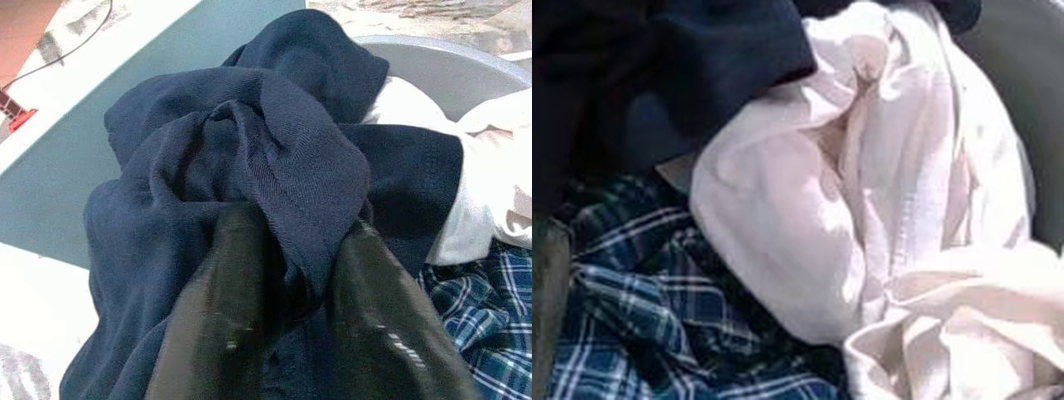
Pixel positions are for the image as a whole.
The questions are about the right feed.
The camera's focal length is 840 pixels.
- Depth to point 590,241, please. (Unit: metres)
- about 0.305 m
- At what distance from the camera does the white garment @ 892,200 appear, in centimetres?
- about 32.3 cm
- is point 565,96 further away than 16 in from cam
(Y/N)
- N
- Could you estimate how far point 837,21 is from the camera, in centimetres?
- about 30.9 cm
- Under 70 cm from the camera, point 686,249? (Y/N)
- Y
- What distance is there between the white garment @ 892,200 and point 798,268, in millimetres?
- about 47 mm
